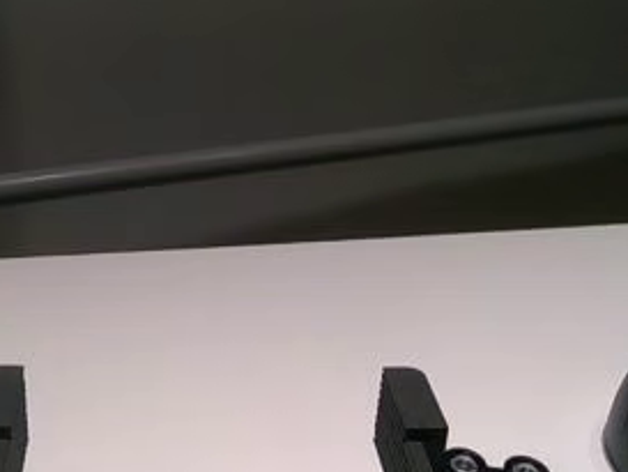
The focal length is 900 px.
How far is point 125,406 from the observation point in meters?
0.346

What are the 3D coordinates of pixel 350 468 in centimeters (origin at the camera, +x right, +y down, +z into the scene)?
(1.1, 7.9, 32.5)

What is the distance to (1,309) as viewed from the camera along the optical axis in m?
0.404

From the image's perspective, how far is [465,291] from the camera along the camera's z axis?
448 mm

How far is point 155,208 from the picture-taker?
667 mm

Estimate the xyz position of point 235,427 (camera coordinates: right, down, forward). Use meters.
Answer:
(-0.030, 0.070, 0.340)

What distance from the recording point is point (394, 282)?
0.454 meters

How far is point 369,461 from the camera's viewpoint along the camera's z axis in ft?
1.078

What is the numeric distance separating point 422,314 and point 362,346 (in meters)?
0.042

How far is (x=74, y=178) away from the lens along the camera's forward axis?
0.601m

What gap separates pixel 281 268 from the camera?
0.459m

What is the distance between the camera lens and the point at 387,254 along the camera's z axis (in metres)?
0.480

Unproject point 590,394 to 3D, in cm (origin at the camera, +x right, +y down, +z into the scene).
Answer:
(10.4, 6.0, 37.6)

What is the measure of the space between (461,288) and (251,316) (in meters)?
0.104
